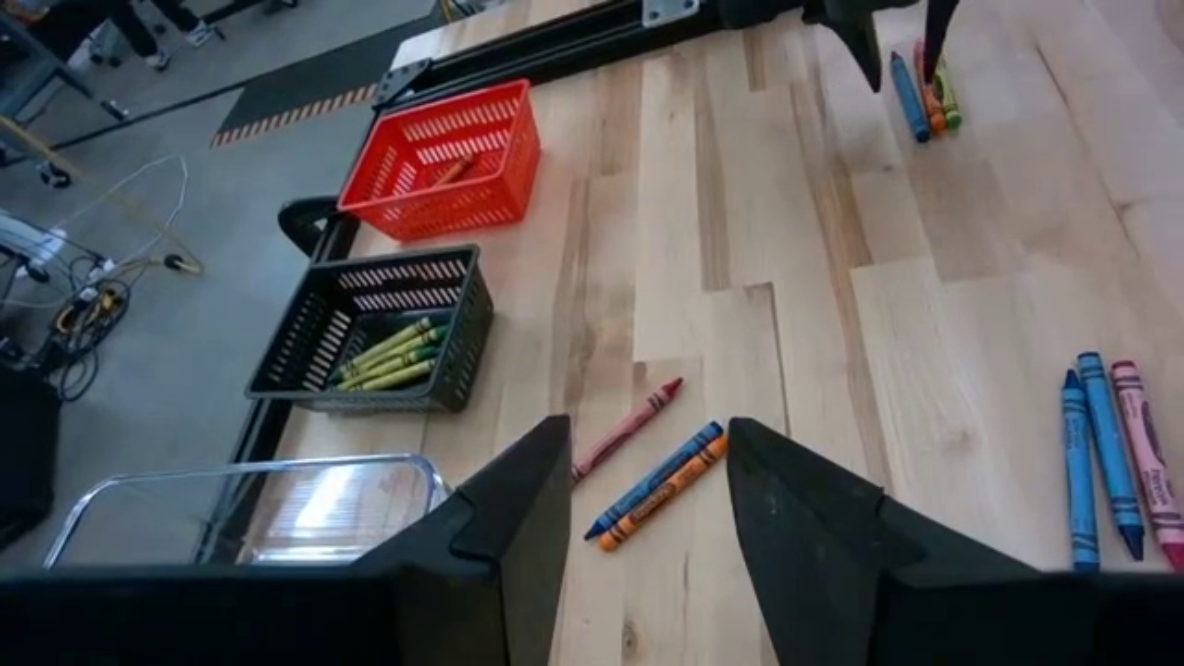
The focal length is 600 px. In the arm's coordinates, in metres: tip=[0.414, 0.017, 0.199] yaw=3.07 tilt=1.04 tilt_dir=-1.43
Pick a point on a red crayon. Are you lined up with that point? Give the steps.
Red crayon: at (659, 398)
Going straight down, the gripper lands at: (781, 646)
Gap right in the image ≈ -0.043 m
Gap up in the image ≈ 0.128 m
Image right, in the arm's axes = (cos(yaw), sin(yaw)) = (cos(3.07), sin(3.07)) = (-0.997, 0.072)
Image up, in the arm's axes = (-sin(yaw), cos(yaw)) = (-0.072, -0.997)
Move = gap right × image right + gap up × image up = -0.043 × (-0.997, 0.072) + 0.128 × (-0.072, -0.997) = (0.034, -0.131) m
New position = tip + move = (0.414, 0.017) + (0.034, -0.131) = (0.448, -0.114) m
Distance to move = √(0.034² + (-0.131)²) = 0.135 m
Lined up (within 0.02 m)? 0.135 ≥ 0.02, so no
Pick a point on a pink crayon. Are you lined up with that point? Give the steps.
Pink crayon: at (1123, 370)
Going straight down, the gripper lands at: (781, 646)
Gap right in the image ≈ 0.170 m
Gap up in the image ≈ 0.099 m
Image right, in the arm's axes = (cos(yaw), sin(yaw)) = (cos(3.07), sin(3.07)) = (-0.997, 0.072)
Image up, in the arm's axes = (-sin(yaw), cos(yaw)) = (-0.072, -0.997)
Move = gap right × image right + gap up × image up = 0.170 × (-0.997, 0.072) + 0.099 × (-0.072, -0.997) = (-0.177, -0.086) m
New position = tip + move = (0.414, 0.017) + (-0.177, -0.086) = (0.237, -0.069) m
Distance to move = √((-0.177)² + (-0.086)²) = 0.197 m
Lined up (within 0.02 m)? 0.197 ≥ 0.02, so no
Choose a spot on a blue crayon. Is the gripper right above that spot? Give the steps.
Blue crayon: at (713, 431)
Going straight down, the gripper lands at: (781, 646)
Gap right in the image ≈ -0.015 m
Gap up in the image ≈ 0.102 m
Image right, in the arm's axes = (cos(yaw), sin(yaw)) = (cos(3.07), sin(3.07)) = (-0.997, 0.072)
Image up, in the arm's axes = (-sin(yaw), cos(yaw)) = (-0.072, -0.997)
Move = gap right × image right + gap up × image up = -0.015 × (-0.997, 0.072) + 0.102 × (-0.072, -0.997) = (0.008, -0.103) m
New position = tip + move = (0.414, 0.017) + (0.008, -0.103) = (0.422, -0.086) m
Distance to move = √(0.008² + (-0.103)²) = 0.103 m
Lined up (within 0.02 m)? 0.103 ≥ 0.02, so no
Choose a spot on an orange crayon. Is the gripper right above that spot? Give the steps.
Orange crayon: at (696, 465)
Going straight down, the gripper lands at: (781, 646)
Gap right in the image ≈ -0.026 m
Gap up in the image ≈ 0.085 m
Image right, in the arm's axes = (cos(yaw), sin(yaw)) = (cos(3.07), sin(3.07)) = (-0.997, 0.072)
Image up, in the arm's axes = (-sin(yaw), cos(yaw)) = (-0.072, -0.997)
Move = gap right × image right + gap up × image up = -0.026 × (-0.997, 0.072) + 0.085 × (-0.072, -0.997) = (0.020, -0.087) m
New position = tip + move = (0.414, 0.017) + (0.020, -0.087) = (0.434, -0.070) m
Distance to move = √(0.020² + (-0.087)²) = 0.089 m
Lined up (within 0.02 m)? 0.089 ≥ 0.02, so no
